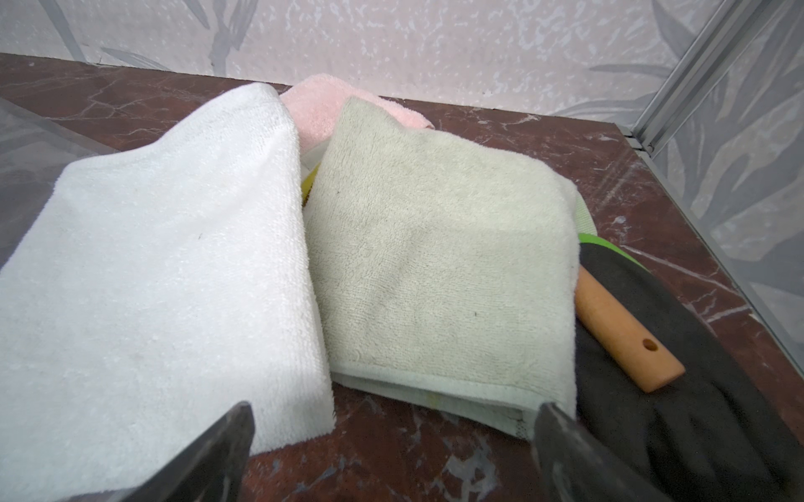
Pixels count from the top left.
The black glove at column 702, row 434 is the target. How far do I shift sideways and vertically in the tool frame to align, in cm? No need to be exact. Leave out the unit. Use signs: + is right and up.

(15, -5)

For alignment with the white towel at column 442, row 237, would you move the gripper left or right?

right

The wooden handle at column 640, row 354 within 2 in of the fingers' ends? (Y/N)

N

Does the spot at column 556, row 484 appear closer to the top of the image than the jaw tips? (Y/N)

N

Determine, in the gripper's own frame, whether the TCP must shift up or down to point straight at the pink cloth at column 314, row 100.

up

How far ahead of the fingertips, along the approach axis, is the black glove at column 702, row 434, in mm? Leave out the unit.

27

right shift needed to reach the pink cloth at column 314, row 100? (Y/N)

N

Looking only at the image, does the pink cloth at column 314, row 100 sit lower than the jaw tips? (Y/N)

N

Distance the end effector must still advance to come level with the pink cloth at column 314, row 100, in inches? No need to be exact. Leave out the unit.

11

